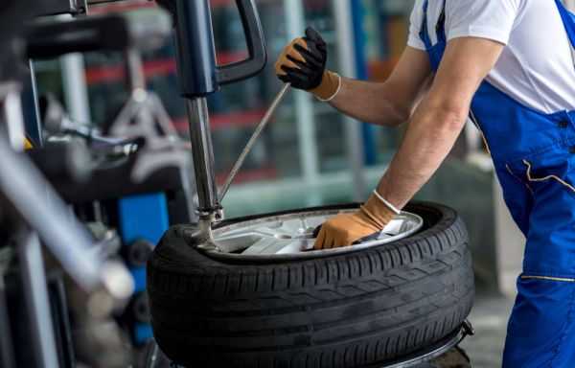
Am I right that the tan work glove located at (355, 224) is closer to the camera than the black glove located at (304, 61), or not?
(1) No (2) Yes
2
Am I right that the wheel rim located at (297, 236) is closer to the camera than the surface at (23, 291), or not?
(1) Yes (2) No
2
Am I right that the surface at (301, 270) is closer to the camera than the surface at (434, 47), or not?
(1) Yes (2) No
1
How far does the tire lever tool located at (253, 140) lie from the point of view of this shot?
(1) 91.9 feet (2) 9.0 feet (3) 42.4 feet (4) 19.6 feet
2
How far apart, point to point, are the black glove located at (304, 61) and the tire lever tool located at (253, 140)?
(1) 0.6 feet (2) 1.1 feet
2
For this image, determine the depth of the surface at (541, 90).
(1) 32.8 feet (2) 13.8 feet (3) 8.9 feet (4) 21.2 feet
3
What is the direct line distance between the wheel rim located at (297, 236) and the surface at (434, 47)?
(1) 1.1 feet (2) 0.7 feet (3) 2.8 feet (4) 1.7 feet
4
